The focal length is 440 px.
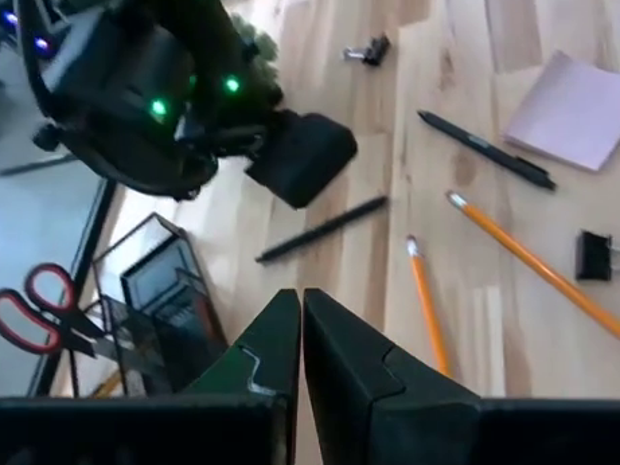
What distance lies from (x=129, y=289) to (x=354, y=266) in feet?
0.914

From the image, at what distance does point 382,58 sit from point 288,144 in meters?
0.277

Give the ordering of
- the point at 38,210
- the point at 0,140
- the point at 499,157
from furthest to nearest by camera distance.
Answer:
the point at 0,140, the point at 38,210, the point at 499,157

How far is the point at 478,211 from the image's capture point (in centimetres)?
37.2

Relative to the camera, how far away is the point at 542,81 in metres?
0.400

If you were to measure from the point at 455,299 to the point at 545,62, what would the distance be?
23.3cm

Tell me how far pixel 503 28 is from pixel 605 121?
0.478ft

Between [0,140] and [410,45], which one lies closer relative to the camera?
[410,45]

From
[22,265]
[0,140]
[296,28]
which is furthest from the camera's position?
[0,140]

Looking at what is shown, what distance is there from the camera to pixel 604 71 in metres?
0.381

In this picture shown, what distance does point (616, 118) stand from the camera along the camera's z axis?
1.181 ft

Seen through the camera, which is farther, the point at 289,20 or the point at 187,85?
the point at 289,20

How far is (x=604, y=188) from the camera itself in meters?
0.344

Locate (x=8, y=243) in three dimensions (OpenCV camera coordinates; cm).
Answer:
(-168.6, 6.4, 227.2)

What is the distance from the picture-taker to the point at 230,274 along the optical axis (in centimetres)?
45.9

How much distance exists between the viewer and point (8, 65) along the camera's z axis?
124.99 inches

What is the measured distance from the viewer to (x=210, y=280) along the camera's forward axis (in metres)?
0.468

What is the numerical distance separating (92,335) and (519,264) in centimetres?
35.6

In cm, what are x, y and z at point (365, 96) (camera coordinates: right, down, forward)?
(5.9, -14.9, 48.5)

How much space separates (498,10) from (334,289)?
32.8 centimetres

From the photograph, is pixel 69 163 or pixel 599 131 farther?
pixel 69 163

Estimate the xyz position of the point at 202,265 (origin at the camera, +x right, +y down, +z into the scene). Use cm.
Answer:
(-12.2, 3.7, 48.2)

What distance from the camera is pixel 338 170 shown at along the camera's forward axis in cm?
26.8
